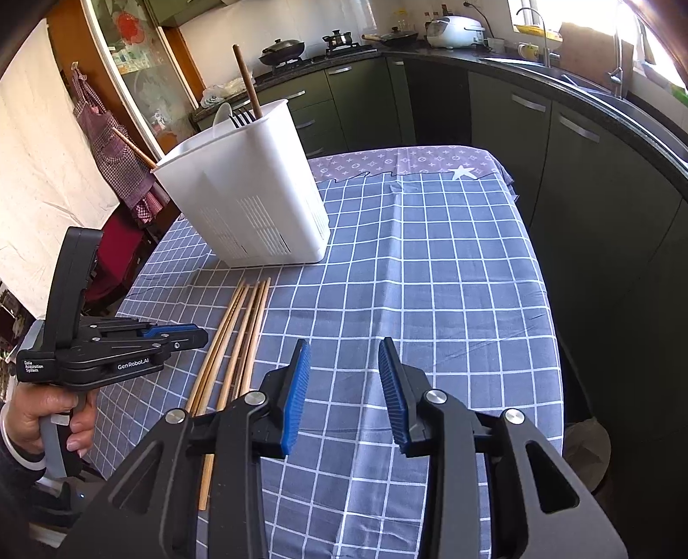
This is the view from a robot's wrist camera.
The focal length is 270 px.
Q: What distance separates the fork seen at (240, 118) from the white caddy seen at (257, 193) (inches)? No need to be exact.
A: 3 in
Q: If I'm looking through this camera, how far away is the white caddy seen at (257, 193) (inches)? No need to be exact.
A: 8 in
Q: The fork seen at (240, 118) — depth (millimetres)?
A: 202 mm
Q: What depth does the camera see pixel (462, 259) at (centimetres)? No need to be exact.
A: 23 cm
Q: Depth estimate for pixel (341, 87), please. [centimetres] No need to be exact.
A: 135 cm
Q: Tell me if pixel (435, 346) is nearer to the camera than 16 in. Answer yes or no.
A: yes
